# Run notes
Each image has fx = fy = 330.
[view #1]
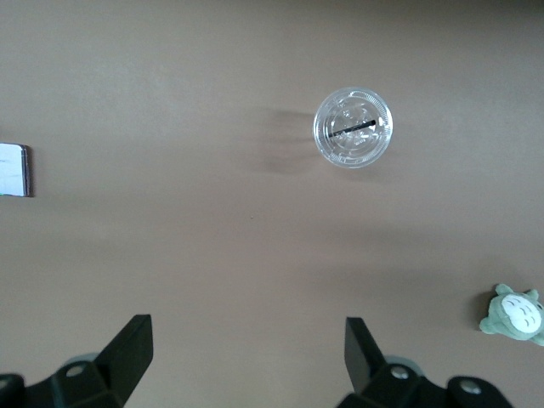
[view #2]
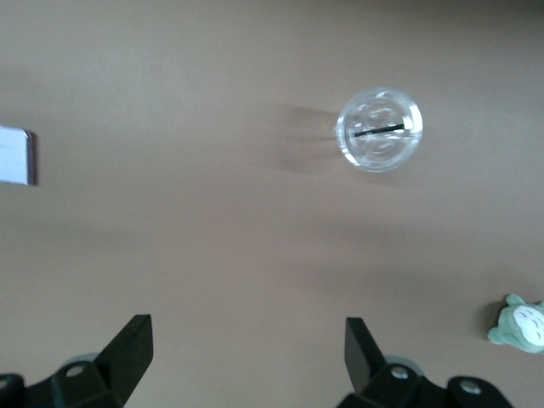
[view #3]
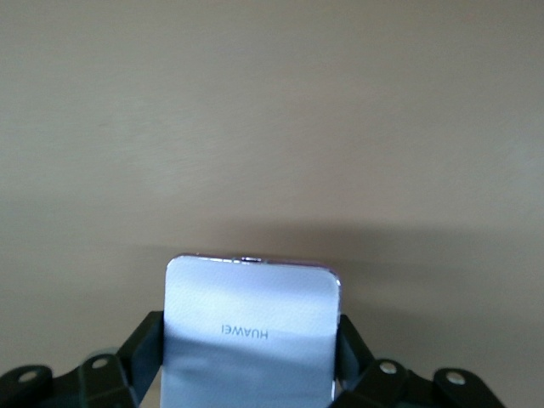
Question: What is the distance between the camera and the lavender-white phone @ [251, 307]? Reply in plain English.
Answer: Approximately 133 mm.

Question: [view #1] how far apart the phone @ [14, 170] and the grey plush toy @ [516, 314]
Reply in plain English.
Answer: About 858 mm.

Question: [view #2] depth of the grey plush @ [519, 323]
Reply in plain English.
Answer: Depth: 534 mm.

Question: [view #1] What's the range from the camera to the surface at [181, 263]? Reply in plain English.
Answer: I'd say 580 mm.

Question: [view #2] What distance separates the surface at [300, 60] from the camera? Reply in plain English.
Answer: About 505 mm from the camera.

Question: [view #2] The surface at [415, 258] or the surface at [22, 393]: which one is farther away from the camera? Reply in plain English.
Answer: The farther one is the surface at [415, 258].

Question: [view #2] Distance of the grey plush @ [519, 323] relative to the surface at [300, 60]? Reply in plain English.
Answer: About 553 mm apart.

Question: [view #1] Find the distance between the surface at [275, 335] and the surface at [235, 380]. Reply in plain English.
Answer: Roughly 120 mm.

